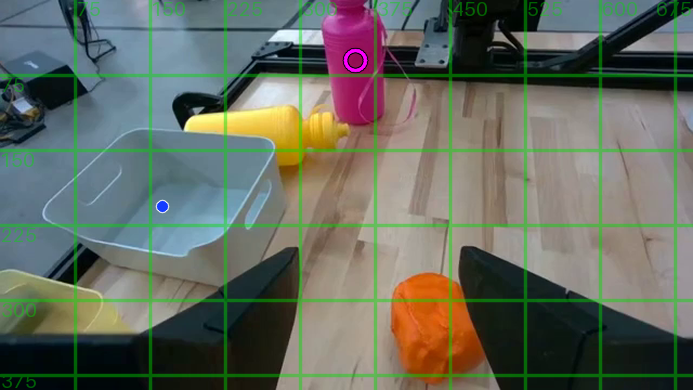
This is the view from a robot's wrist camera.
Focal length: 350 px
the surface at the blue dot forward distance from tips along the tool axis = 29.0cm
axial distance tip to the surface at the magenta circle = 35.4cm
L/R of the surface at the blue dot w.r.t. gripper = left
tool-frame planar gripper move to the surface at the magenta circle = left: 0.4cm, up: 6.8cm
